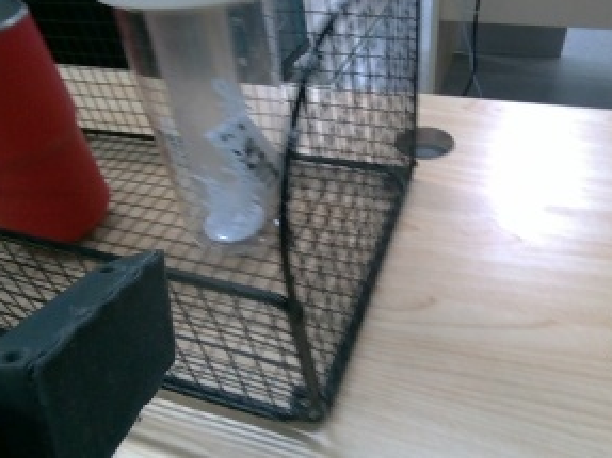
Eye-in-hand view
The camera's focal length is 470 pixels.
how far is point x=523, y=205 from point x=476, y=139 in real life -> About 0.088 m, straight-line.
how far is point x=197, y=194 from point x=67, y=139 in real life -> About 0.089 m, straight-line.
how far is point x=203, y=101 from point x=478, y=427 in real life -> About 0.199 m, straight-line.
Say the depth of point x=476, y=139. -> Maybe 0.373 m.
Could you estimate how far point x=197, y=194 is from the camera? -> Estimated at 0.263 m.
